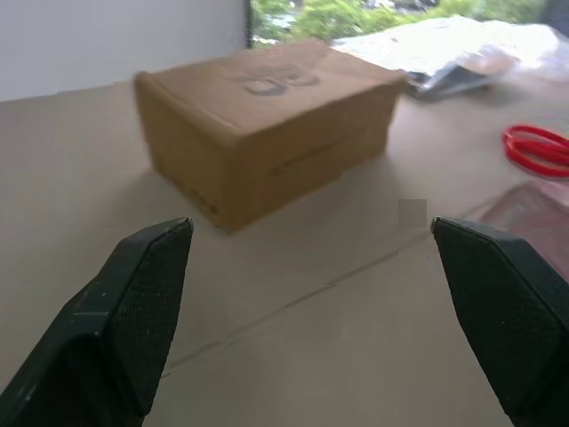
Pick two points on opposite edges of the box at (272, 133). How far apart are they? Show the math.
Actual span: about 23.3 cm
Edges: (151, 160), (394, 107)
Span in the image = sqrt((394 - 151)^2 + (160 - 107)^2) = 249 px
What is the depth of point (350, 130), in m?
0.313
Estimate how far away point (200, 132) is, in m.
0.238
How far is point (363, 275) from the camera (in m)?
0.250
